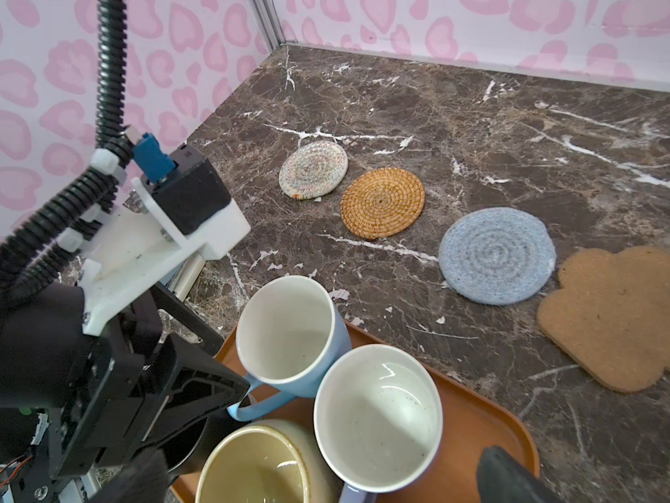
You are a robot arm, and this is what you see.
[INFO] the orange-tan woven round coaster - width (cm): 10
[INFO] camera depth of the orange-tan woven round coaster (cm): 41
